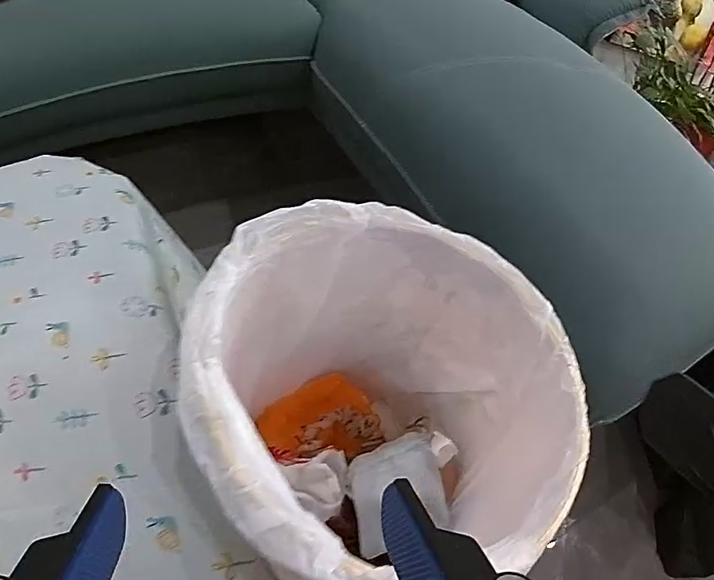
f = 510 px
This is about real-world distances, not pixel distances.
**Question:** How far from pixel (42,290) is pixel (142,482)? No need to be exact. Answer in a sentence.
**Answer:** Pixel (142,482) and pixel (42,290) are 147 millimeters apart.

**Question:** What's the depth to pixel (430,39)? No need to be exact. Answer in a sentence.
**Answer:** The depth of pixel (430,39) is 757 millimeters.

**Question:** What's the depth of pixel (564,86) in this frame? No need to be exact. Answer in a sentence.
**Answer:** The z-distance from the camera to pixel (564,86) is 753 millimeters.

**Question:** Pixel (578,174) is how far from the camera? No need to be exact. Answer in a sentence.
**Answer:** From the look of it, pixel (578,174) is 599 millimeters from the camera.

